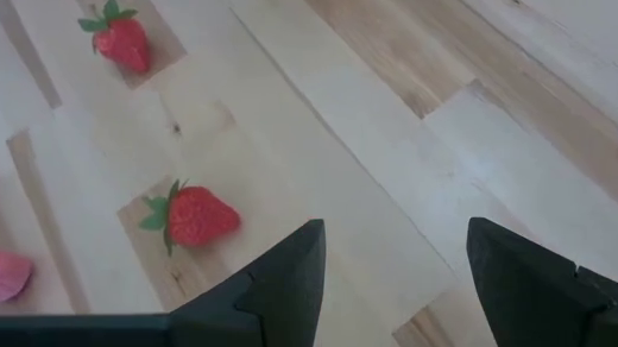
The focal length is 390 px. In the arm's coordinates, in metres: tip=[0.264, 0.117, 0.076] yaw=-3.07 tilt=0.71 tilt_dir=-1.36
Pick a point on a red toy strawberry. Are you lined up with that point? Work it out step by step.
Red toy strawberry: at (120, 44)
Spot straight below the gripper: (406, 265)
Gap right in the image: about -0.181 m
Gap up in the image: about 0.139 m
Image right, in the arm's axes = (cos(yaw), sin(yaw)) = (cos(-3.07), sin(-3.07)) = (-0.997, -0.072)
Image up, in the arm's axes = (-sin(yaw), cos(yaw)) = (0.072, -0.997)
Move = gap right * image right + gap up * image up = -0.181 * (-0.997, -0.072) + 0.139 * (0.072, -0.997) = (0.190, -0.126) m
New position = tip + move = (0.264, 0.117) + (0.190, -0.126) = (0.454, -0.009) m
Length of the move = sqrt(0.190^2 + (-0.126)^2) = 0.228 m
Lined up (within 0.02 m)? 0.228 >= 0.02, so no
